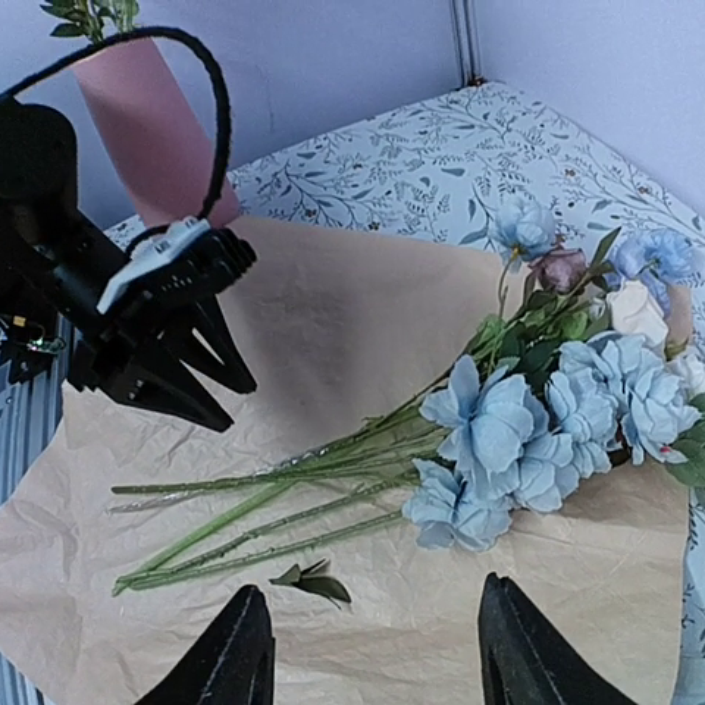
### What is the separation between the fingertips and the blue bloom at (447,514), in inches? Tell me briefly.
It measures 8.4 inches.

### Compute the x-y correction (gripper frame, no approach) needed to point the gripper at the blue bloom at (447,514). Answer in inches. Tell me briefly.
It's 1.9 inches right and 5.2 inches down.

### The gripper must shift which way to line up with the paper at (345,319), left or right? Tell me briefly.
Hmm, left.

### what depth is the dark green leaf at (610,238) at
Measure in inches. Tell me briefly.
The dark green leaf at (610,238) sits about 14.2 inches away.

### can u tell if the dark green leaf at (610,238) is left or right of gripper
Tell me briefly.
Pretty sure it's right.

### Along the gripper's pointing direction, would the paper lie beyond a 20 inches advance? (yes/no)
no

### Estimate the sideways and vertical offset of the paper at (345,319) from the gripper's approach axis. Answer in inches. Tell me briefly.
Go 0.9 inches left and 3.2 inches down.

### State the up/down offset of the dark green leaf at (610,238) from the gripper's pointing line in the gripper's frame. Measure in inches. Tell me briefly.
You need 0.6 inches up.

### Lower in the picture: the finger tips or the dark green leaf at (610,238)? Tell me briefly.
In the picture, the finger tips appear lower than the dark green leaf at (610,238).

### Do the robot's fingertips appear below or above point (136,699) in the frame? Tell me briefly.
The robot's fingertips appear above point (136,699) in the frame.

